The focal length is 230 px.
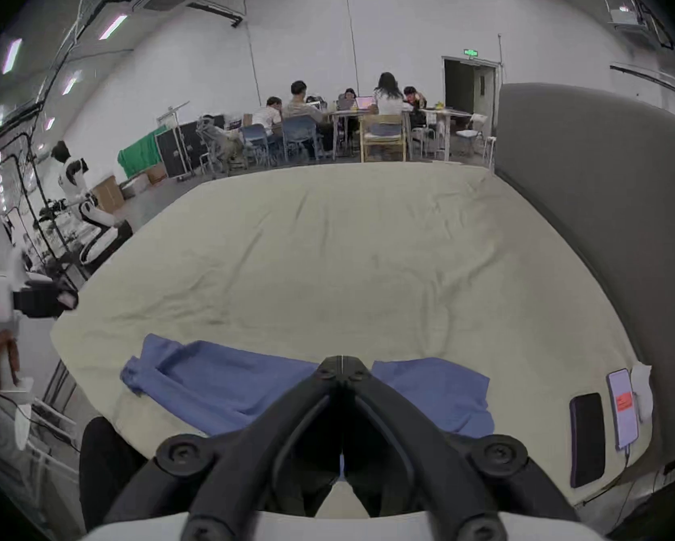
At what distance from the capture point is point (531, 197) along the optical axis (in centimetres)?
69.0

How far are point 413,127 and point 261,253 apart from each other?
3698 mm

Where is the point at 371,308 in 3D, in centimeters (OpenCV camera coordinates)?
(6.6, 7.3, 43.8)

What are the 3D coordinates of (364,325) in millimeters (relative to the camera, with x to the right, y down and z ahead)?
(50, 99, 410)

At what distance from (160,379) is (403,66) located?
250.88 inches

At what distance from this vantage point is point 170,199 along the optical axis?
3.350m

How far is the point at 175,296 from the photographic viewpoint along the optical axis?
0.527m

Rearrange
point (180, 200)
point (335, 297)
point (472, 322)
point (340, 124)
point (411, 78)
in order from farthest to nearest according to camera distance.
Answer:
point (411, 78), point (340, 124), point (180, 200), point (335, 297), point (472, 322)

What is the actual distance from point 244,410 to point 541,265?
2.411ft

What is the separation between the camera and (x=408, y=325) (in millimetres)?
397

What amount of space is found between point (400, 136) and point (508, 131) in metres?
1.887

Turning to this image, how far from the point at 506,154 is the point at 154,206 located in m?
4.936

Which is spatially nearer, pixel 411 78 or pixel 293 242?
pixel 293 242

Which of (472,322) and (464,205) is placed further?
(464,205)

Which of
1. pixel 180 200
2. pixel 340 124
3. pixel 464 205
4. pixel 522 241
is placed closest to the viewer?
pixel 522 241

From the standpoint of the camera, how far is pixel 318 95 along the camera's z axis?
4.614 m

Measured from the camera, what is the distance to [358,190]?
35.44 inches

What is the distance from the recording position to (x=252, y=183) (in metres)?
1.207

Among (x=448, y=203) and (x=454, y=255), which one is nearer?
(x=454, y=255)

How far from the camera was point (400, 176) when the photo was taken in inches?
38.98

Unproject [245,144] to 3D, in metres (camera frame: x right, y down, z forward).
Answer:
(-1.464, -1.979, 3.118)

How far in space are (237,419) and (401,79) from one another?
627.4cm

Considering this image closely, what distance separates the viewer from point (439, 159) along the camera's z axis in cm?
310.1
